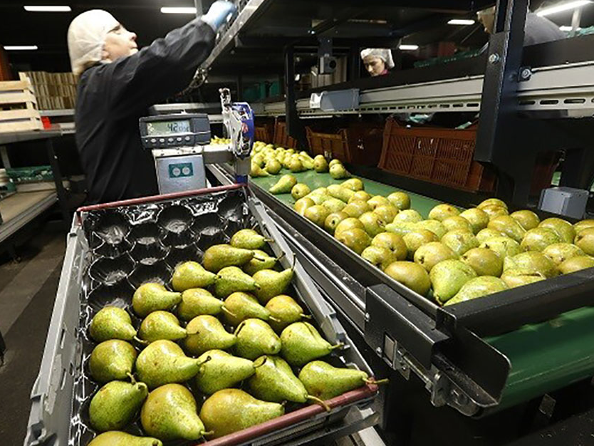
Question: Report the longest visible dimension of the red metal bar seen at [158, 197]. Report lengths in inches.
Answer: Around 13.9 inches.

